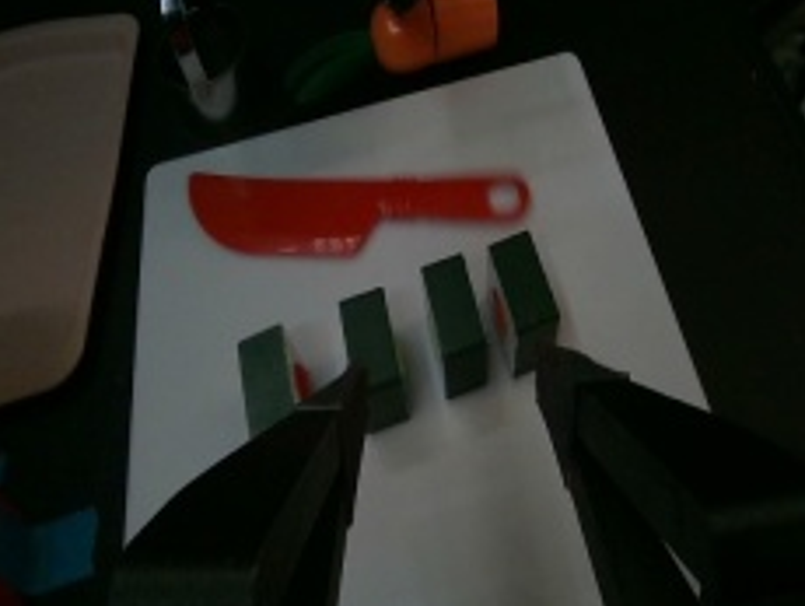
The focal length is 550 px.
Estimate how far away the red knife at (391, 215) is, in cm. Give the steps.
True span ≈ 18.8 cm
Endpoints: (197, 215), (526, 215)
Span in pixels = 526 − 197 = 329 px
Depth = focal length × true span / span in pixels = 550 × 18.8 / 329 = 31.4 cm
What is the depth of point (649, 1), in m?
0.36
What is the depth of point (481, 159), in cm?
32.3
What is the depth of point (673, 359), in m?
0.27
